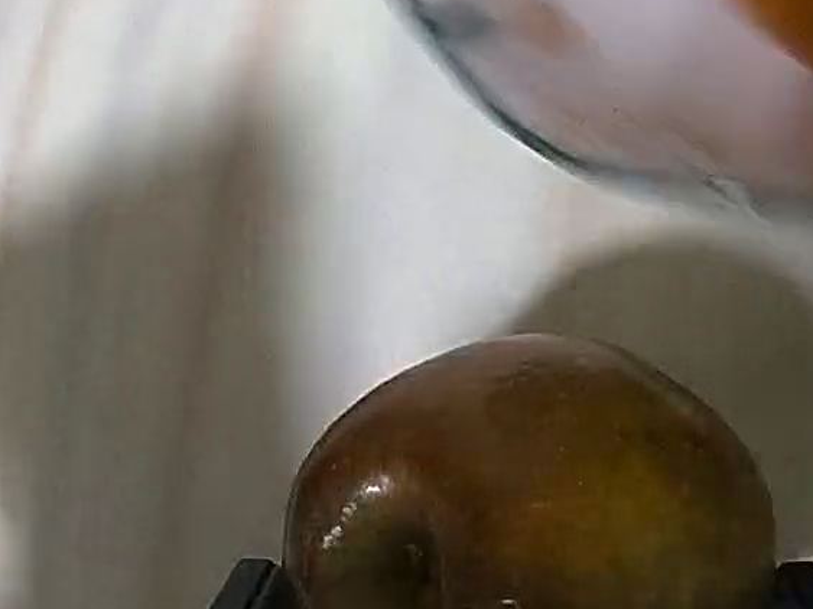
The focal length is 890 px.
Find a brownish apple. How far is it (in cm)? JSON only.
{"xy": [526, 554], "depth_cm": 9.0}
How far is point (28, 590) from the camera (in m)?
0.209
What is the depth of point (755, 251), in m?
0.149
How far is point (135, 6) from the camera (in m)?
0.208
